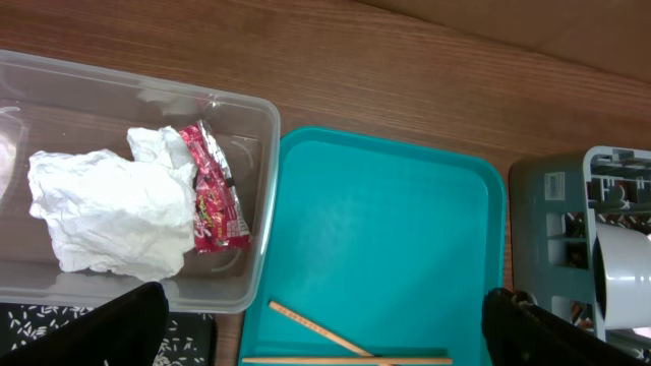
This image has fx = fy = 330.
<question>Check whether the crumpled napkin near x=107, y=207 sits less than 20 inches away from the jaw tips.</question>
<answer>yes</answer>
<question>Operator question: is the red wrapper on the right of the gripper?</question>
<answer>no</answer>
<question>How far forward along the approach axis does the red wrapper sit relative to the gripper's fingertips? No need to be exact. Spell it out.</question>
<answer>nine inches</answer>
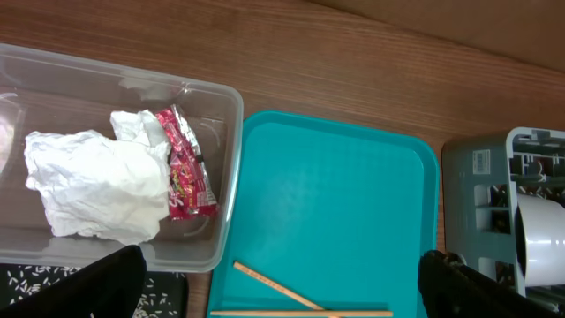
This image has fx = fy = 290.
<question>Check whether the napkin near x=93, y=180 sits less than 5 inches away from the jaw tips.</question>
<answer>no</answer>
<question>Operator question: is the red wrapper on the right of the gripper?</question>
<answer>no</answer>
<question>How far forward along the approach axis does the red wrapper sit relative to the gripper's fingertips? No need to be exact. Spell it out.</question>
<answer>nine inches</answer>
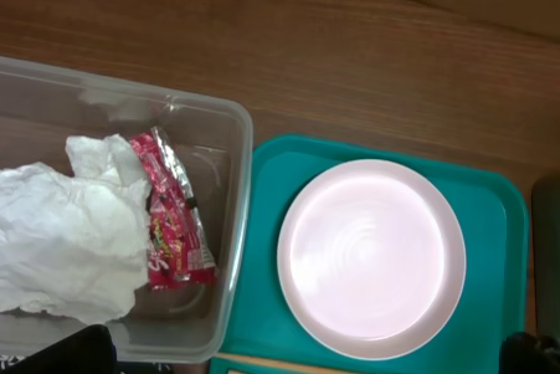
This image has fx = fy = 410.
<question>Check whether the crumpled napkin near x=35, y=234 sits less than 7 inches away from the jaw tips.</question>
<answer>no</answer>
